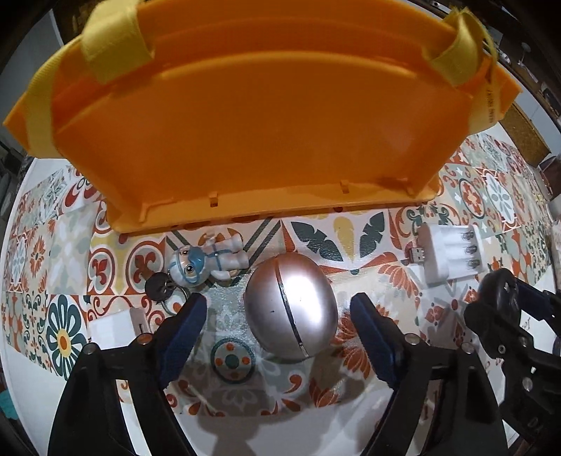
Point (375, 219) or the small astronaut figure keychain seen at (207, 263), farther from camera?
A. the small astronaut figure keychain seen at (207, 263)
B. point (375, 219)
B. point (375, 219)
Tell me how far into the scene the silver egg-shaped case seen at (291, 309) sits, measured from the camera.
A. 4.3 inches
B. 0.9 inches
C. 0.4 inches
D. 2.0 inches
A. 4.3 inches
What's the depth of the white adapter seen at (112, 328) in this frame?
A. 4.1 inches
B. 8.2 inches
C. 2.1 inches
A. 4.1 inches
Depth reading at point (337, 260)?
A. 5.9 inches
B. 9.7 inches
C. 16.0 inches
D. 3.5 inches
A. 5.9 inches
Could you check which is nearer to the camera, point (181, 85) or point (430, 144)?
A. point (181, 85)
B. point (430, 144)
A. point (181, 85)
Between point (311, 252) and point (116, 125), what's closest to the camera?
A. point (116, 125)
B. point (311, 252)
A. point (116, 125)
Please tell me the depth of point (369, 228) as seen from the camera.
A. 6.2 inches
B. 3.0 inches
A. 6.2 inches
